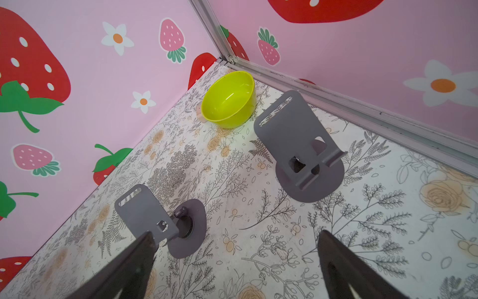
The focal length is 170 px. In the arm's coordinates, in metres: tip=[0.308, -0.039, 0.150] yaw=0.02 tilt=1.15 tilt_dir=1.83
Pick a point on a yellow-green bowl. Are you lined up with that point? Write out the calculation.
Yellow-green bowl: pixel (228, 106)
Spot straight below the gripper: (291, 256)
Error right in the image ~ -0.077 m
Error up in the image ~ 0.256 m
Image right, in the arm's axes = (cos(yaw), sin(yaw)) = (cos(0.02), sin(0.02)) = (1.000, 0.020)
Image up, in the arm's axes = (-sin(yaw), cos(yaw)) = (-0.020, 1.000)
Move = error right * image right + error up * image up = -0.077 * (1.000, 0.020) + 0.256 * (-0.020, 1.000) = (-0.082, 0.254) m
New position = tip + move = (0.308, -0.039) + (-0.082, 0.254) = (0.226, 0.215) m
Length of the move = sqrt((-0.082)**2 + 0.254**2) = 0.267 m
Lined up (within 0.02 m)? 0.267 >= 0.02, so no
